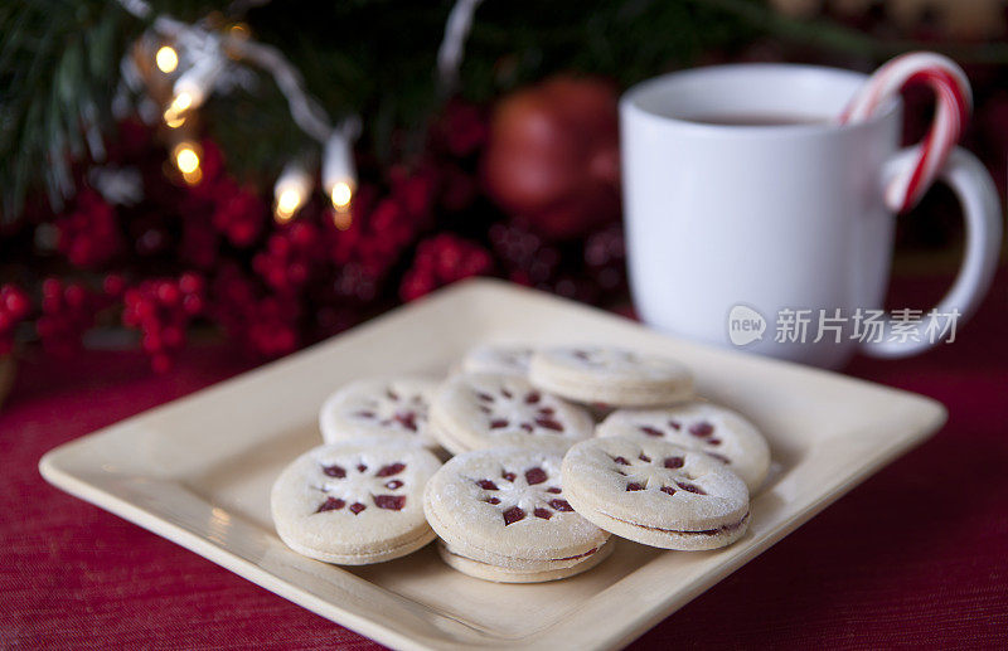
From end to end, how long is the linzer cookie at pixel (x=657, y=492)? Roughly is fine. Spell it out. Fifty-one millimetres.
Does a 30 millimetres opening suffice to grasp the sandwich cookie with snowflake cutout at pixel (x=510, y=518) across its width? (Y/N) N.
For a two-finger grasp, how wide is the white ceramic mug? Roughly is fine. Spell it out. One hundred millimetres.
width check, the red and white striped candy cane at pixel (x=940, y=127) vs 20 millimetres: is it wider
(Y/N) Y.
